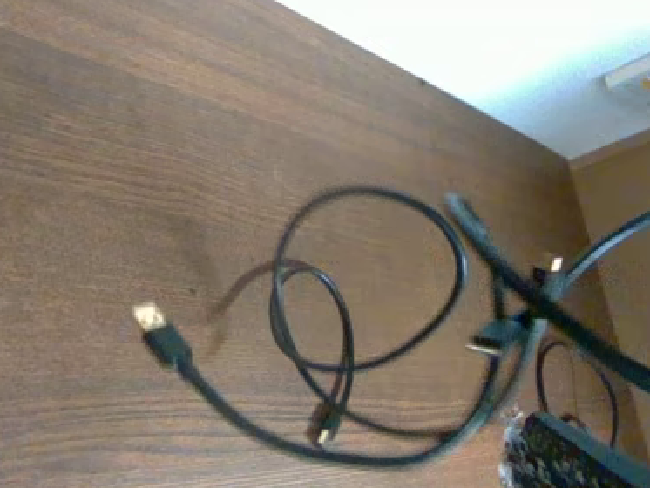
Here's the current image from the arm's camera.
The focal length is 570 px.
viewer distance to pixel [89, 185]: 0.357 metres
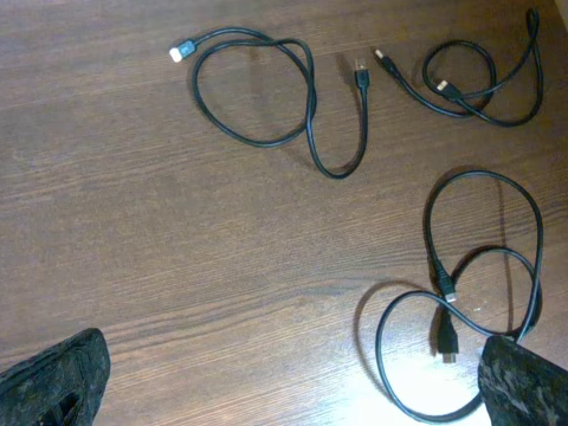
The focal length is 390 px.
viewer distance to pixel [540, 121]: 0.491 metres
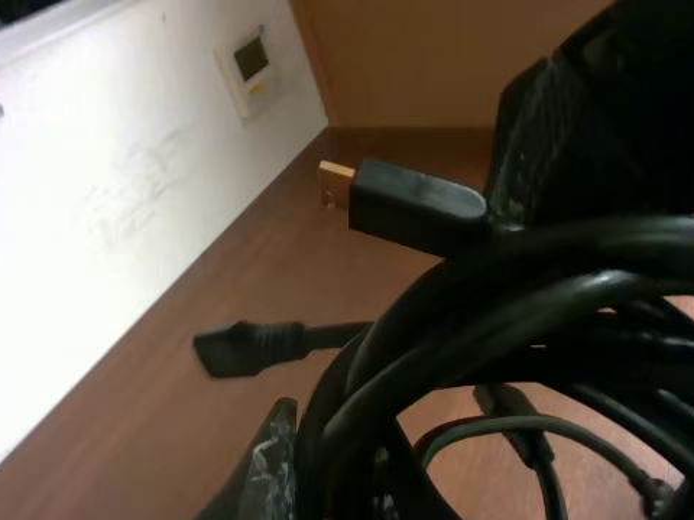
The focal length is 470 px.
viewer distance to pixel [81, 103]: 0.589 metres
